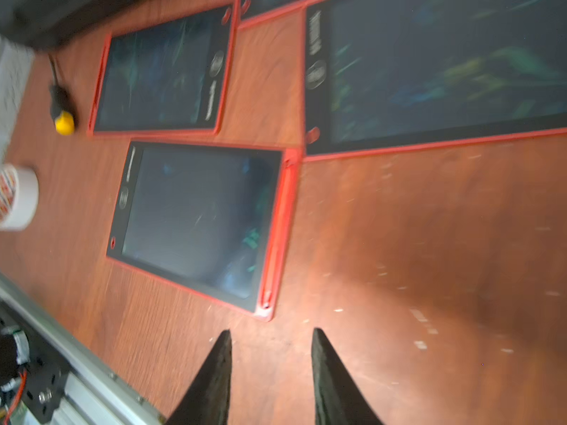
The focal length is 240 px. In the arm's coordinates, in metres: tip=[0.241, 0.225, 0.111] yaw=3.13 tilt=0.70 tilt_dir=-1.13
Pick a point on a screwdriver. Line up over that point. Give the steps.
Screwdriver: at (62, 112)
Where the gripper would land: (321, 299)
Error right in the picture ≈ -0.357 m
Error up in the picture ≈ 0.211 m
Picture right, in the arm's axes = (cos(yaw), sin(yaw)) = (cos(3.13), sin(3.13)) = (-1.000, 0.012)
Picture up, in the arm's axes = (-sin(yaw), cos(yaw)) = (-0.012, -1.000)
Move = error right · picture right + error up · picture up = -0.357 · (-1.000, 0.012) + 0.211 · (-0.012, -1.000) = (0.354, -0.215) m
Goal = tip + move = (0.241, 0.225) + (0.354, -0.215) = (0.595, 0.010) m
Length of the move = √(0.354² + (-0.215)²) = 0.414 m
Lined up already (within 0.02 m)? 0.414 ≥ 0.02, so no
